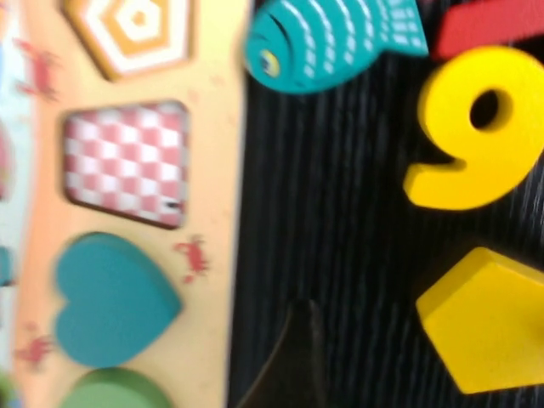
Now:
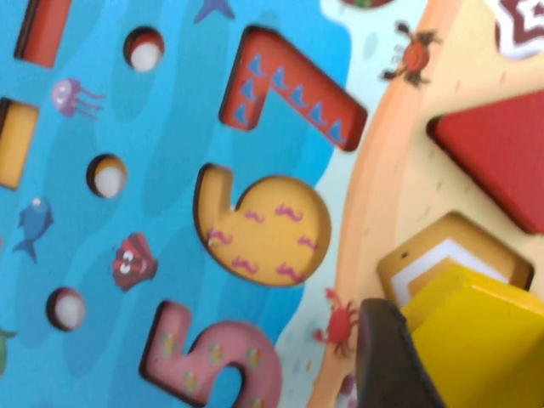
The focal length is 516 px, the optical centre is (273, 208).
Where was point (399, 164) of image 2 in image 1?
out of view
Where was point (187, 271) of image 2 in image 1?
out of view
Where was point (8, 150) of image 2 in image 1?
out of view
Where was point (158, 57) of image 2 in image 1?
out of view
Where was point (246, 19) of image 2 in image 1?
out of view
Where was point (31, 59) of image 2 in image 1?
out of view
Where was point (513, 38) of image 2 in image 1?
out of view
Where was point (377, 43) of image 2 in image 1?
out of view
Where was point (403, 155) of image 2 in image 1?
out of view
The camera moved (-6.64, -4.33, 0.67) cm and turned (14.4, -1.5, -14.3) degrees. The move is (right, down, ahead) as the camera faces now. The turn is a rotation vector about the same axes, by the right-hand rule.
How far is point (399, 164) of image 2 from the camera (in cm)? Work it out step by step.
Match in image 1: out of view, so can't triangulate
Depth ~ 13.1 cm
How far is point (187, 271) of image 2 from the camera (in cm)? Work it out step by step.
Match in image 1: out of view, so can't triangulate
Depth ~ 14.1 cm
